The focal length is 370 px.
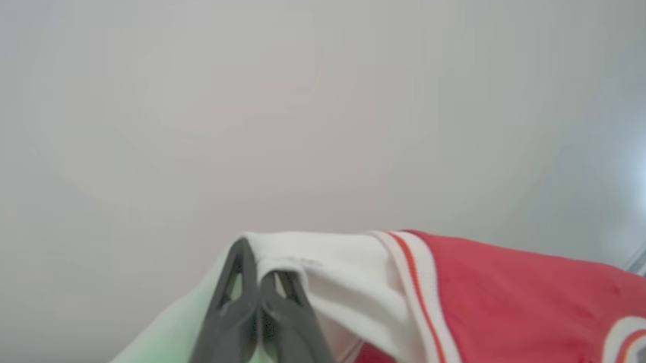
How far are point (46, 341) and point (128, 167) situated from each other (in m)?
0.21

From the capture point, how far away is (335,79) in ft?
1.18

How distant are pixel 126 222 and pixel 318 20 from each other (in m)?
0.25

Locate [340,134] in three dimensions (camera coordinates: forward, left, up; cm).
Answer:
(38.8, -1.6, 4.6)

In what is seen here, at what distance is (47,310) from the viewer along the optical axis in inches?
12.38

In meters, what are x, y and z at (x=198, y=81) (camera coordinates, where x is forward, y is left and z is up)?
(0.298, 0.101, 0.082)

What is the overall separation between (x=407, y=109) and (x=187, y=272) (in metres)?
0.28

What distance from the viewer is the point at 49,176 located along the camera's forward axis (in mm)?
270

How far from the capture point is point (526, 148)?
54.0 centimetres

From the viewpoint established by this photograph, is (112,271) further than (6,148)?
Yes

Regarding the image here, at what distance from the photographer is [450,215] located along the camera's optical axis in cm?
52.5

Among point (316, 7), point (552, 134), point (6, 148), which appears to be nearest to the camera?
point (6, 148)

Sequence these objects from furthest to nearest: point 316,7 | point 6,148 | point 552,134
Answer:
point 552,134, point 316,7, point 6,148

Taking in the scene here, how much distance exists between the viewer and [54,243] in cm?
29.4

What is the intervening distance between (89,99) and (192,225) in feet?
0.48

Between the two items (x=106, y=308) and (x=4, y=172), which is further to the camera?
(x=106, y=308)

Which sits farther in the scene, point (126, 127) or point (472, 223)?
point (472, 223)

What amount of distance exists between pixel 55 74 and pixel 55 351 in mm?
278

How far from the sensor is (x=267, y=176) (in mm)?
367

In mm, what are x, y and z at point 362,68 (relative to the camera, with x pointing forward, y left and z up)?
(369, -35, 106)

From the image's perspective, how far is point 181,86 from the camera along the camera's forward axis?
0.960ft

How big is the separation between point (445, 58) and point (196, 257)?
1.071 feet

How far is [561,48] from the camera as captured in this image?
1.614 feet
